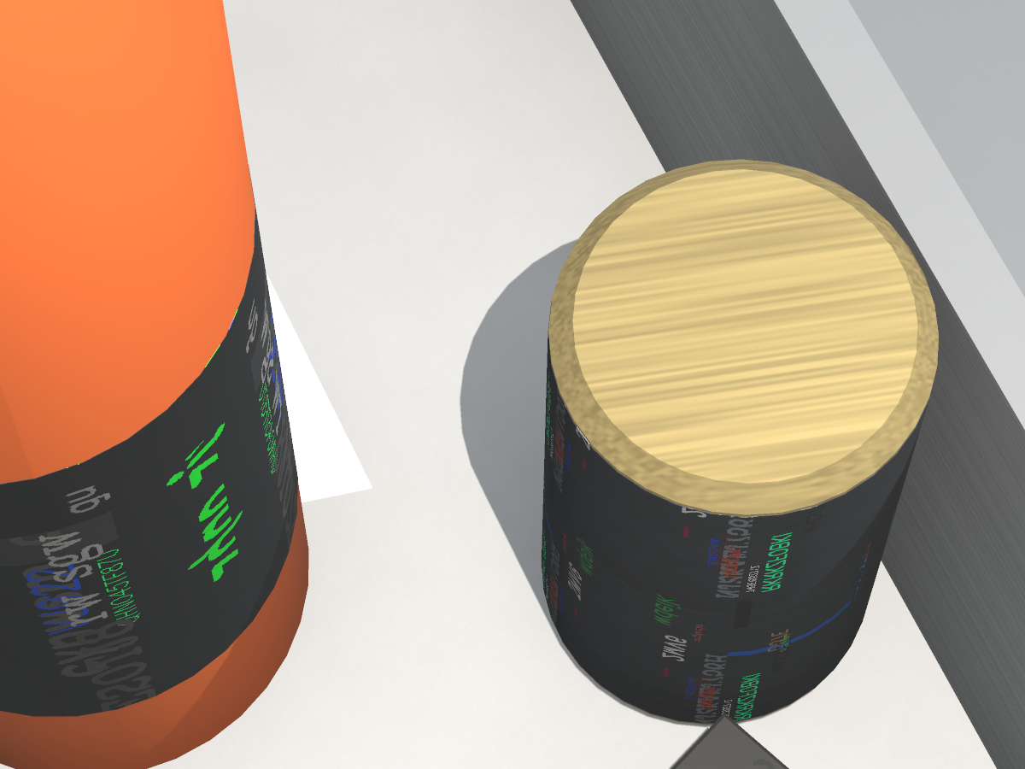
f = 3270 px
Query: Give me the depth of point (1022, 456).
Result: Around 55.0 centimetres.
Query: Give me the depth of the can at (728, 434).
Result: Around 54.1 centimetres.
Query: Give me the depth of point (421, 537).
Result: Around 66.4 centimetres.
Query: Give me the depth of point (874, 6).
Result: Around 71.0 centimetres.
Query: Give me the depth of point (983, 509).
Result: Around 58.3 centimetres.
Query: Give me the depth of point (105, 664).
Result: Around 58.4 centimetres.
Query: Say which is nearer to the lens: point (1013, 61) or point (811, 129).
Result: Point (811, 129) is in front.
